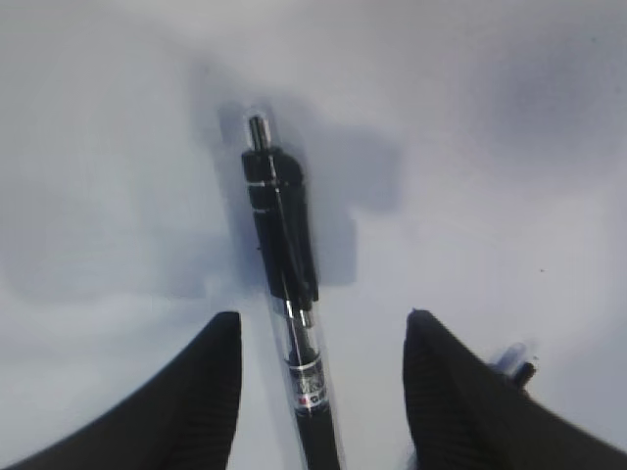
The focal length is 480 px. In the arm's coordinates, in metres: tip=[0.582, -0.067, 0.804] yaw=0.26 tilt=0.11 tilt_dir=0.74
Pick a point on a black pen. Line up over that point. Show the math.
Black pen: at (272, 171)
Where the gripper would land: (314, 301)
Error right in the picture ≈ -0.011 m
Error up in the picture ≈ 0.039 m
Picture right, in the arm's axes = (cos(yaw), sin(yaw)) = (cos(0.26), sin(0.26)) = (0.966, 0.257)
Picture up, in the arm's axes = (-sin(yaw), cos(yaw)) = (-0.257, 0.966)
Move = error right × picture right + error up × picture up = -0.011 × (0.966, 0.257) + 0.039 × (-0.257, 0.966) = (-0.021, 0.035) m
New position = tip + move = (0.582, -0.067) + (-0.021, 0.035) = (0.561, -0.032) m
Distance to move = √((-0.021)² + 0.035²) = 0.041 m
Lined up to begin with (within 0.02 m)? 0.041 ≥ 0.02, so no
